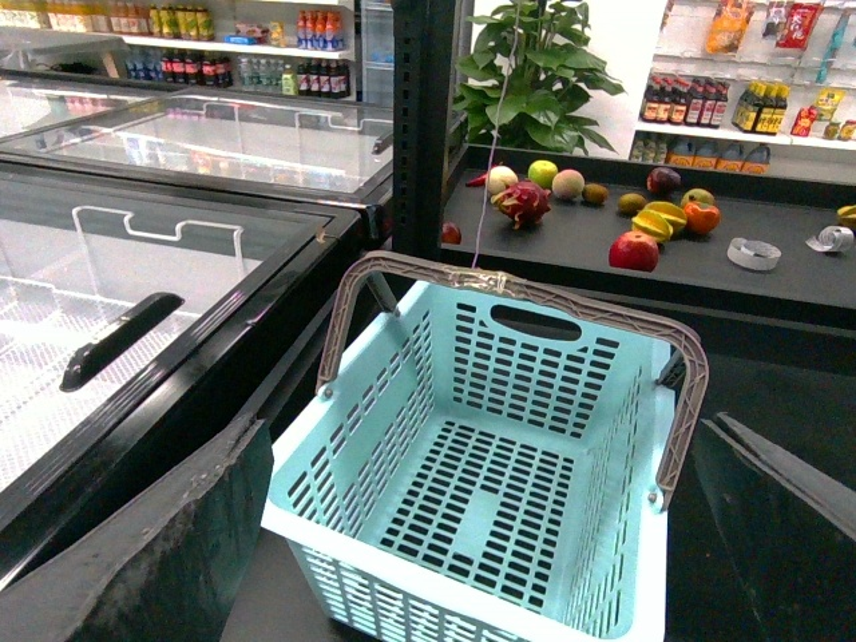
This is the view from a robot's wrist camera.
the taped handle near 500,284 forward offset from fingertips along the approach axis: 27.5 centimeters
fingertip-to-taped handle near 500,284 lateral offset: 4.4 centimeters right
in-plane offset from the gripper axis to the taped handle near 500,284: 4.4 centimeters right, 10.0 centimeters down
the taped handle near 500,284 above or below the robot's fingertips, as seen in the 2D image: above
